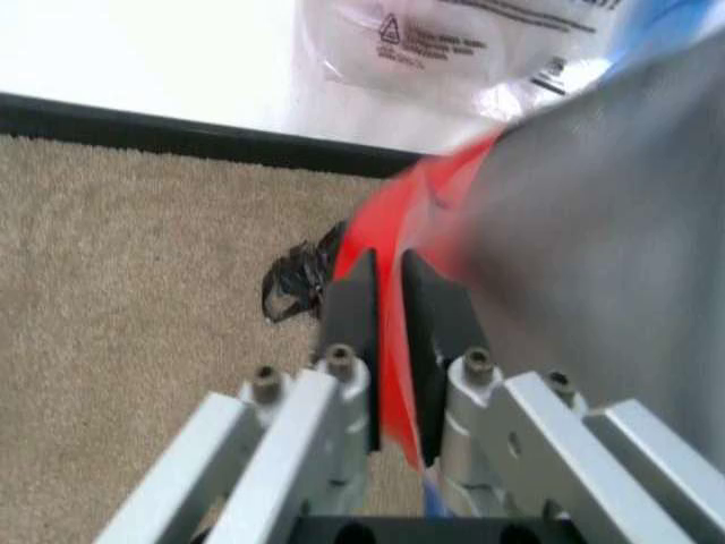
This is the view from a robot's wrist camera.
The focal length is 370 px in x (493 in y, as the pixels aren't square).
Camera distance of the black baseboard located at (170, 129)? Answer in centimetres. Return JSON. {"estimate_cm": 45.2}
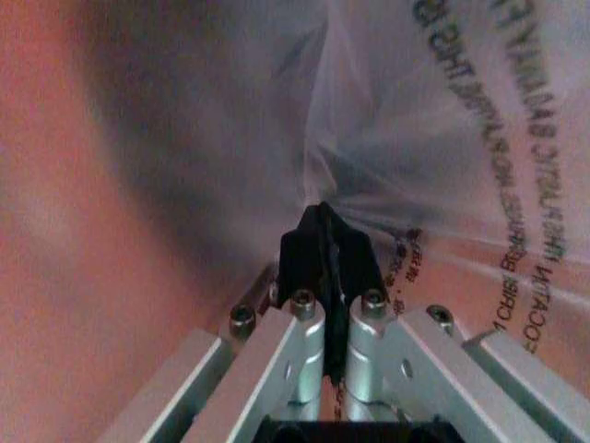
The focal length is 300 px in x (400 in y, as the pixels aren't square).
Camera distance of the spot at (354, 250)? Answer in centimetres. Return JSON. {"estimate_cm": 11.8}
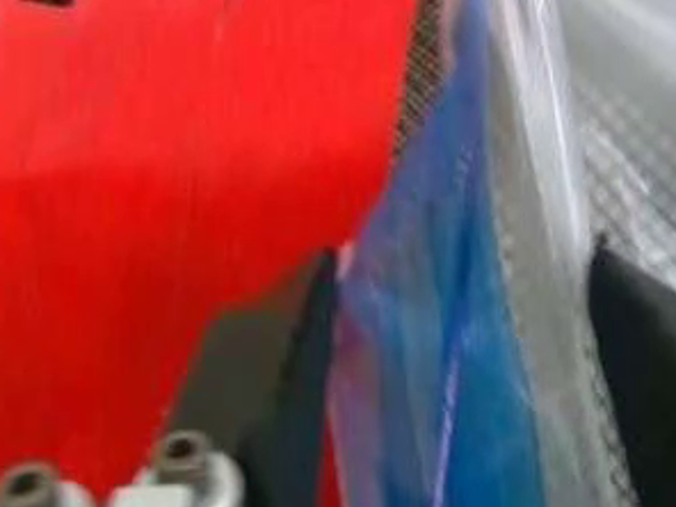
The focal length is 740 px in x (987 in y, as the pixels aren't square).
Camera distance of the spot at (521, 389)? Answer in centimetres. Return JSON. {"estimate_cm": 13.7}
